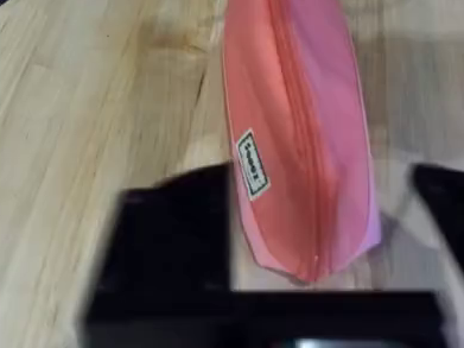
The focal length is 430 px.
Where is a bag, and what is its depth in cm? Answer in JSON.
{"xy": [294, 122], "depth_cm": 21.9}
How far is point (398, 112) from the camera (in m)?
0.308
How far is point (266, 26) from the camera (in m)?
0.238
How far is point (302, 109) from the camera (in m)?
0.219
